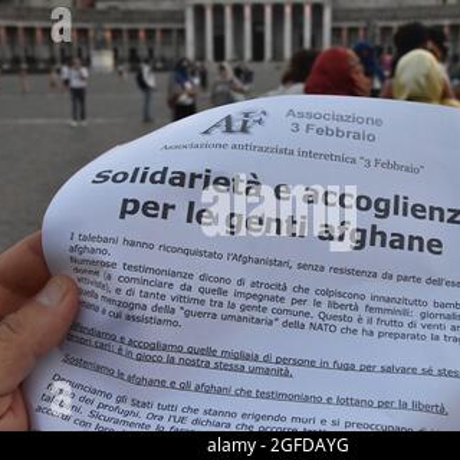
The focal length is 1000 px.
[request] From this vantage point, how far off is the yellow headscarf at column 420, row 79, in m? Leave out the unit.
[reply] 4.552
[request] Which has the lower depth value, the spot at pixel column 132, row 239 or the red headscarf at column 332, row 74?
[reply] spot at pixel column 132, row 239
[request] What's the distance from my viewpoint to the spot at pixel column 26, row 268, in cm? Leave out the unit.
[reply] 287.0
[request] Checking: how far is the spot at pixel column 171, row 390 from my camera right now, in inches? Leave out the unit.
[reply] 107.3
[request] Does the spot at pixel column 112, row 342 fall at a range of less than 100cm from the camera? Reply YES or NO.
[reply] NO
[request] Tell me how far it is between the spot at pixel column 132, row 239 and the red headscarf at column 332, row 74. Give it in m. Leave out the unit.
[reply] 2.446
